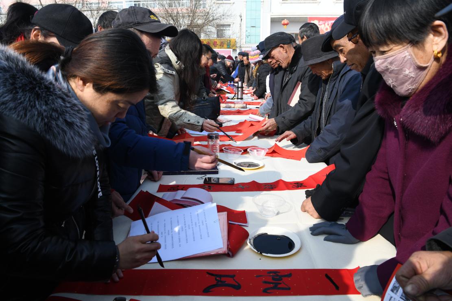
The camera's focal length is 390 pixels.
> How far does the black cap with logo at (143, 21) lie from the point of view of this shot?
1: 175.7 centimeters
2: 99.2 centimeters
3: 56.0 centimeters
1
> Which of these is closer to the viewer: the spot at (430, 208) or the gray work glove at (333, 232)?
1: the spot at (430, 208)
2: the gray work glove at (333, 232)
1
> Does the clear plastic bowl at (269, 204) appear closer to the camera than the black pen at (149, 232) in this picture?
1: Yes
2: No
2
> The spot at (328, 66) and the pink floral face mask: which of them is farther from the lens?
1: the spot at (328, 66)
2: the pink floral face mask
1
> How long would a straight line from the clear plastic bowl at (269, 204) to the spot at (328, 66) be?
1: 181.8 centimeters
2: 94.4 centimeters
2
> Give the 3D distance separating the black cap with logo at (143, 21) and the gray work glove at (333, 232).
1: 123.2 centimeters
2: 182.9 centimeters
1
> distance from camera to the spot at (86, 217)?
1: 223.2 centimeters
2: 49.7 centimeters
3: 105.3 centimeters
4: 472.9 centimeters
3
